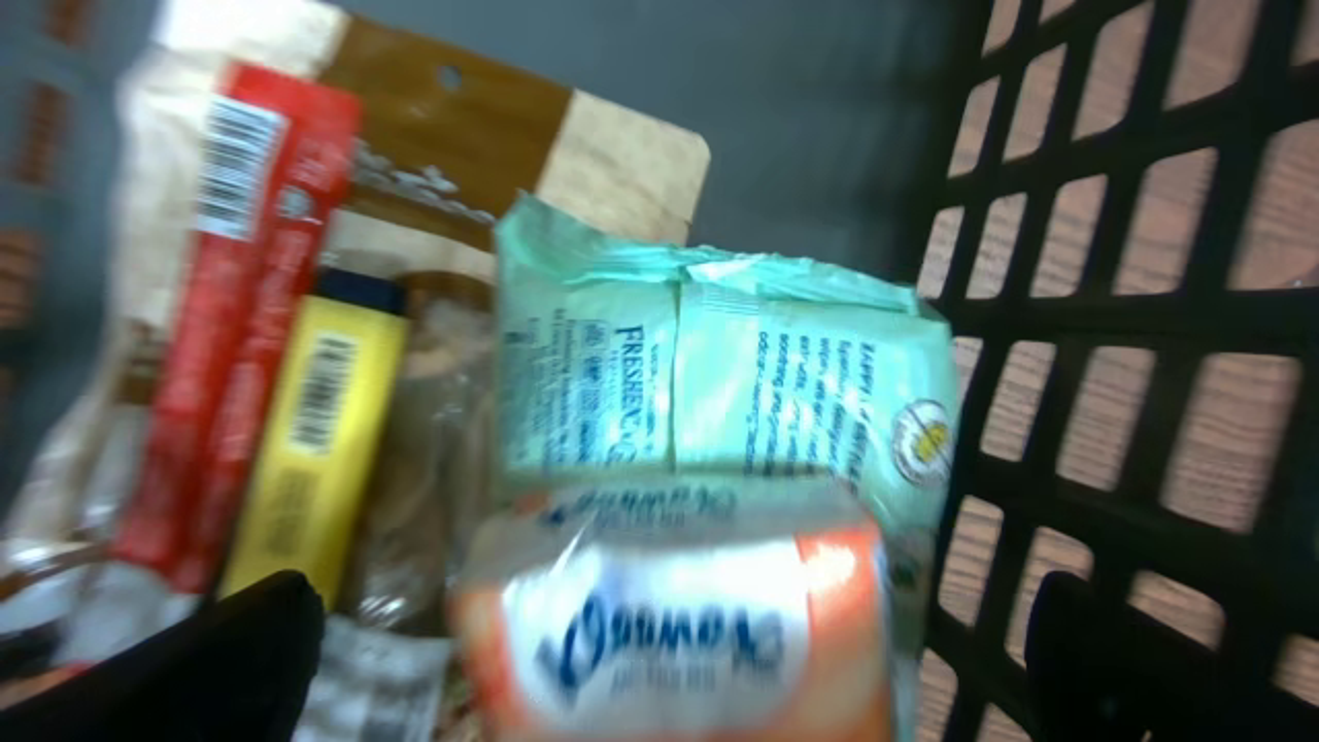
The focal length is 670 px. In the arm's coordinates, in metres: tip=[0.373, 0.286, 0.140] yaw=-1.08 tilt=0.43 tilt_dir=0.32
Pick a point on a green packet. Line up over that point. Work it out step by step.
Green packet: at (703, 359)
Going straight down, the gripper lands at: (655, 610)
Offset right in the picture ≈ 0.007 m
Offset up in the picture ≈ 0.036 m
Picture right, in the arm's axes = (cos(yaw), sin(yaw)) = (cos(-1.08), sin(-1.08)) = (0.471, -0.882)
Picture up, in the arm's axes = (-sin(yaw), cos(yaw)) = (0.882, 0.471)
Move = offset right × picture right + offset up × picture up = 0.007 × (0.471, -0.882) + 0.036 × (0.882, 0.471) = (0.035, 0.011) m
Goal = tip + move = (0.373, 0.286) + (0.035, 0.011) = (0.408, 0.297) m
Distance to move = √(0.035² + 0.011²) = 0.037 m
Lined up before the move (within 0.02 m)? 0.037 ≥ 0.02, so no
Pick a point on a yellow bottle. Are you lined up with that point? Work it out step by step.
Yellow bottle: at (351, 328)
Going straight down, the gripper lands at: (655, 610)
Offset right in the picture ≈ -0.070 m
Offset up in the picture ≈ 0.042 m
Picture right, in the arm's axes = (cos(yaw), sin(yaw)) = (cos(-1.08), sin(-1.08)) = (0.471, -0.882)
Picture up, in the arm's axes = (-sin(yaw), cos(yaw)) = (0.882, 0.471)
Move = offset right × picture right + offset up × picture up = -0.070 × (0.471, -0.882) + 0.042 × (0.882, 0.471) = (0.004, 0.082) m
Goal = tip + move = (0.373, 0.286) + (0.004, 0.082) = (0.377, 0.368) m
Distance to move = √(0.004² + 0.082²) = 0.082 m
Lined up (within 0.02 m)? 0.082 ≥ 0.02, so no
